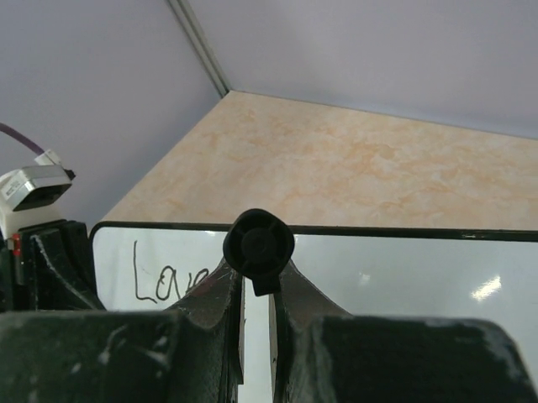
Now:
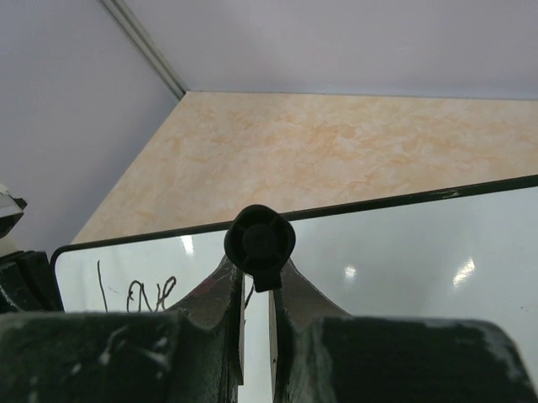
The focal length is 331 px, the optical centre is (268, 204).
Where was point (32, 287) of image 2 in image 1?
[73, 257]
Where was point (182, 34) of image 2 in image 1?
[236, 36]
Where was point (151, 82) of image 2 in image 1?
[198, 77]
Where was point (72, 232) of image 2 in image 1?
[103, 209]
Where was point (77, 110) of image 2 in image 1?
[126, 94]
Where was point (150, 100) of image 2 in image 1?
[195, 94]
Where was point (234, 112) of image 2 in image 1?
[275, 117]
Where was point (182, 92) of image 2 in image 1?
[226, 91]
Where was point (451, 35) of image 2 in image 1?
[508, 71]
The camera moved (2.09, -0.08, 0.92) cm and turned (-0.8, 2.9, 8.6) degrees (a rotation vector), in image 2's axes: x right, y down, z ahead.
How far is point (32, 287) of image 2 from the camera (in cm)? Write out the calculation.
Same point in image 1: (73, 257)
Lens distortion: small
Corrected for the turn = (73, 257) rotated by (0.8, -2.9, -8.6) degrees = (61, 284)
Shift in x = 61 - 32 = 29 px
Pixels from centre = 61 - 268 = -207 px
Depth = (focal length * move right - pixels from centre * move ahead) / shift = (331 * 2.09 - (-207) * 0.92) / 29 = (691.79 - (-190.44)) / 29 = 882.23 / 29 = 30.4 cm
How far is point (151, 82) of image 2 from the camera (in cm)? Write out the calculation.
Same point in image 1: (198, 77)
Lens distortion: small
Corrected for the turn = (198, 77) rotated by (0.8, -2.9, -8.6) degrees = (161, 83)
Shift in x = 161 - 151 = 10 px
Pixels from centre = 161 - 268 = -107 px
Depth = (focal length * move right - pixels from centre * move ahead) / shift = (331 * 2.09 - (-107) * 0.92) / 10 = (691.79 - (-98.44)) / 10 = 790.23 / 10 = 79.0 cm
